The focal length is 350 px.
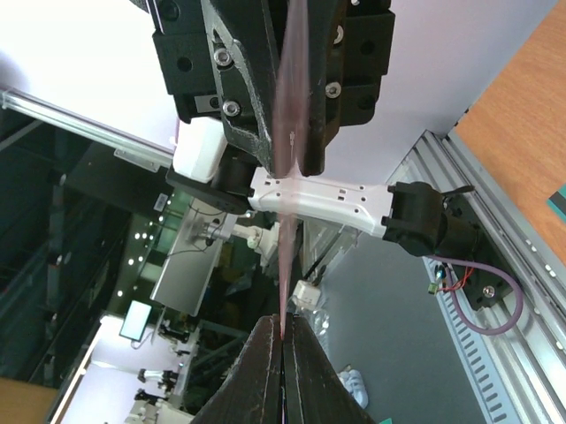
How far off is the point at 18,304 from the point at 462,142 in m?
4.607

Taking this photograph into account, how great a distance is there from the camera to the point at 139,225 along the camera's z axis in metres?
4.032

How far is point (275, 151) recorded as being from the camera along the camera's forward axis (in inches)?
3.64

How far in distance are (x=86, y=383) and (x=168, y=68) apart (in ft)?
12.099

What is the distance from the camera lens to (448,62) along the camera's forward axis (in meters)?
0.647

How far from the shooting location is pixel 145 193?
87.8 centimetres

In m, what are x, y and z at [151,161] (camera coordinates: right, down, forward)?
(-0.300, -0.113, 0.809)

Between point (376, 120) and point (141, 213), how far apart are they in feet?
1.960

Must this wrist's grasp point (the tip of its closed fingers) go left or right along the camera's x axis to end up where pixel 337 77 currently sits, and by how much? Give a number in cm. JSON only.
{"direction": "right", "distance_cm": 2.3}

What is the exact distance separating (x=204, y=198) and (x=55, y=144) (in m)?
3.869

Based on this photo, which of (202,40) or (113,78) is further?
(113,78)

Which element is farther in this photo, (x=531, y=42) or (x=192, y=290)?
(x=192, y=290)

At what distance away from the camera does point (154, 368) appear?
320.7 centimetres

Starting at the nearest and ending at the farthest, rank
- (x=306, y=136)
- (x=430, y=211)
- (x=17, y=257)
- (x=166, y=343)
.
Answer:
(x=306, y=136) < (x=430, y=211) < (x=166, y=343) < (x=17, y=257)

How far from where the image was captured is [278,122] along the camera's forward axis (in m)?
0.091

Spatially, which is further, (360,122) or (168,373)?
(168,373)

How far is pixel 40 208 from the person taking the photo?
369.6 cm

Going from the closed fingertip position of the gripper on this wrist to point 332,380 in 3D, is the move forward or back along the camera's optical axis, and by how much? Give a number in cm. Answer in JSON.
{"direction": "back", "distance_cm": 3.5}

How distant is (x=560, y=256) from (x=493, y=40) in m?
0.433

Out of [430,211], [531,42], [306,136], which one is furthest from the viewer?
[531,42]

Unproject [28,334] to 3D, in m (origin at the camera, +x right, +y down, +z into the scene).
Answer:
(-2.926, 1.453, 3.998)

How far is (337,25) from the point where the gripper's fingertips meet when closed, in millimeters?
101

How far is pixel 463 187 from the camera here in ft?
1.781

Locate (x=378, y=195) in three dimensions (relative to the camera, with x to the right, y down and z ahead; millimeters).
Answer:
(130, -18, 464)

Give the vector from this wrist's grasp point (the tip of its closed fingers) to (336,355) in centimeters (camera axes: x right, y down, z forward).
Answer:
(12.0, 28.2, 65.3)

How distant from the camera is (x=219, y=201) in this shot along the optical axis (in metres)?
0.489

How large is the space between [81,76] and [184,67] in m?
0.667
